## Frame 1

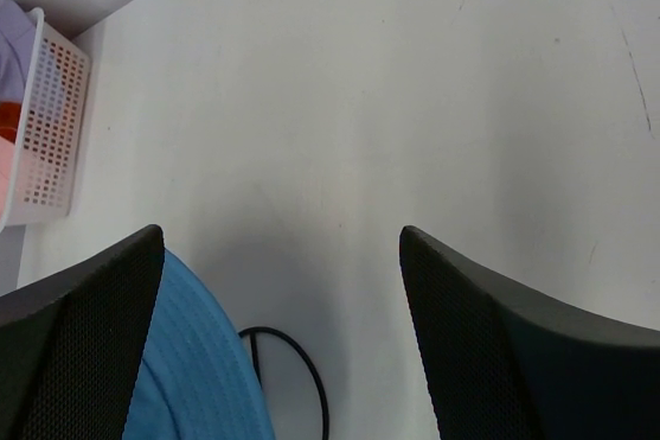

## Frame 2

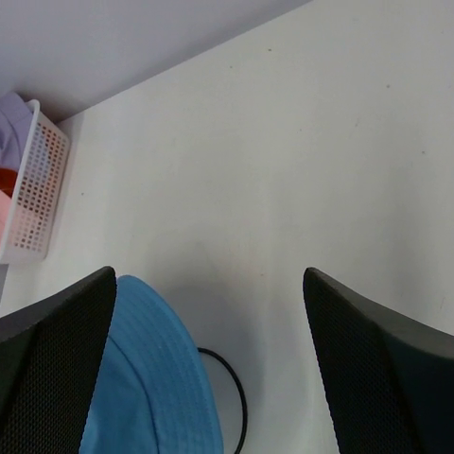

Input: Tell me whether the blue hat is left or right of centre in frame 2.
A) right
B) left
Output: B
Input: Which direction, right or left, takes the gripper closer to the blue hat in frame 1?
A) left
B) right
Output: A
